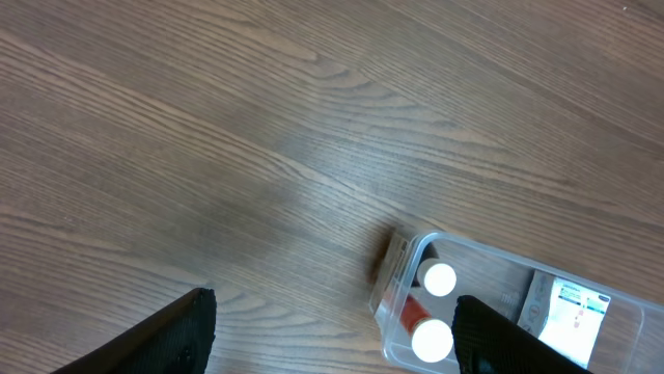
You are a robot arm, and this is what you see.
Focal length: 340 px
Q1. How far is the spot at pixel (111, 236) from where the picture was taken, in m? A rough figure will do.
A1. approx. 0.36 metres

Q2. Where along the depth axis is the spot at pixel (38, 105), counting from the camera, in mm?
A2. approx. 343 millimetres

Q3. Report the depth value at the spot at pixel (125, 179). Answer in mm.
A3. approx. 359 millimetres

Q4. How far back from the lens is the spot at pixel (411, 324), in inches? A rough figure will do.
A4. approx. 11 inches

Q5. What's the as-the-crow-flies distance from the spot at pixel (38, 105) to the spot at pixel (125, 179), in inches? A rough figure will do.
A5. approx. 4 inches

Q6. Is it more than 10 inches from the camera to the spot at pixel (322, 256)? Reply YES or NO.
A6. YES

